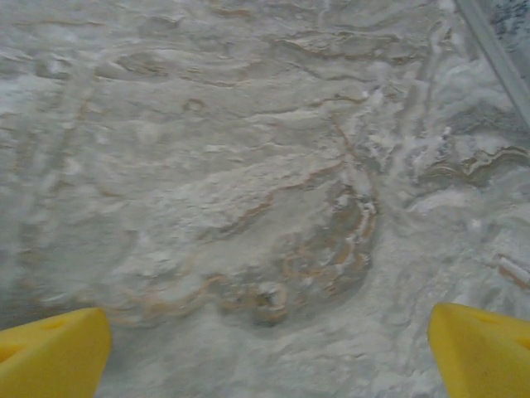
[request] Would you need to slide right to line up with the metal strip at (497, 50)?
[reply] Yes
[request] what's the forward distance to the metal strip at (497, 50) from the fingertips along the tool axis
Report lengths in metres.
[reply] 0.235 m
[request] Up or down, and how much, to bring the fingers in line with the metal strip at (497, 50) in the wrist camera picture (metres)?
[reply] 0.070 m up
